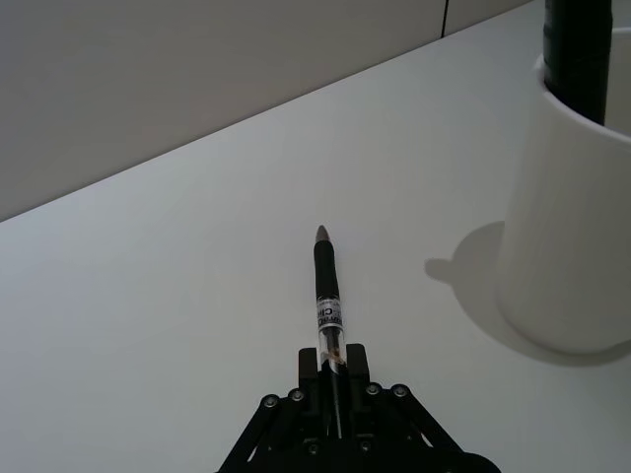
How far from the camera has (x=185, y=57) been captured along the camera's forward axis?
29.4cm

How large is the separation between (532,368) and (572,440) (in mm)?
32

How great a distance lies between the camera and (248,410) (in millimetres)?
179

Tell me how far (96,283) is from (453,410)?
19.8 centimetres

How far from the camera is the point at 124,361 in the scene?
0.191m

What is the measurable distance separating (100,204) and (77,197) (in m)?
0.024

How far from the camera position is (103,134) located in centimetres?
28.5

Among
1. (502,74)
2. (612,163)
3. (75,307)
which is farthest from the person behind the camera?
(502,74)

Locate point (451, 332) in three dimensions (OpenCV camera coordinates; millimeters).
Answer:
(69, 53, 199)

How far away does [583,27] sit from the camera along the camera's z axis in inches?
3.97

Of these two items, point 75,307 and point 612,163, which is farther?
point 75,307

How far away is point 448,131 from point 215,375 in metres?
0.250

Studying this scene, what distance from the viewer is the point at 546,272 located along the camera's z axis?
0.490 feet

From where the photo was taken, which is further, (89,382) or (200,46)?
(200,46)

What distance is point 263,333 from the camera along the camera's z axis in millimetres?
203

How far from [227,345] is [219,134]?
196 millimetres

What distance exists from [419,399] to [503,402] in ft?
0.123

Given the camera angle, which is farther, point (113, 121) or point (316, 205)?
point (113, 121)

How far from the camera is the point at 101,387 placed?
7.24 inches

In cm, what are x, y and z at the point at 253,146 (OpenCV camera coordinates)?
(-5.1, -6.7, 31.1)

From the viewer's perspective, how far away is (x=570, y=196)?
12.0 cm

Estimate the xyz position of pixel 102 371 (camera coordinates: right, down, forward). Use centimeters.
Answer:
(-10.5, 6.9, 18.8)

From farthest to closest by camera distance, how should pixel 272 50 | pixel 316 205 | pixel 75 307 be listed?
pixel 272 50 → pixel 316 205 → pixel 75 307
